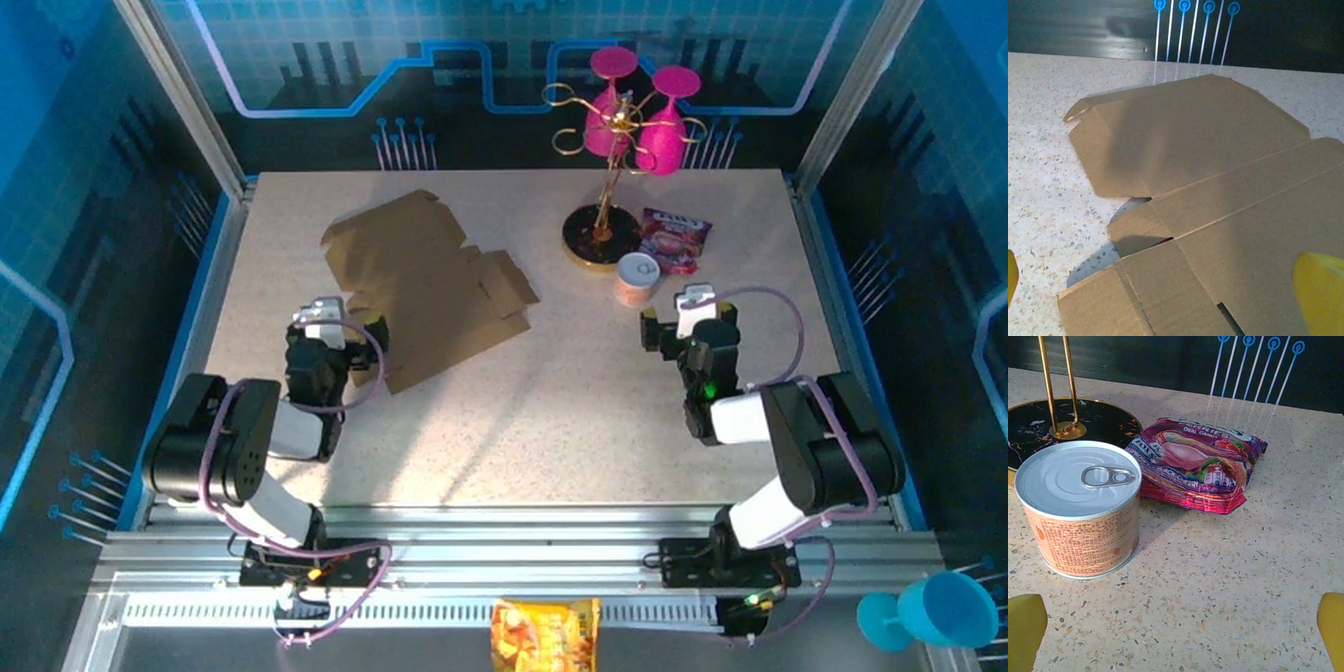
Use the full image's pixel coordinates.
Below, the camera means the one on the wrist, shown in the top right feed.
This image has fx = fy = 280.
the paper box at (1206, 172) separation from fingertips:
16.2 cm
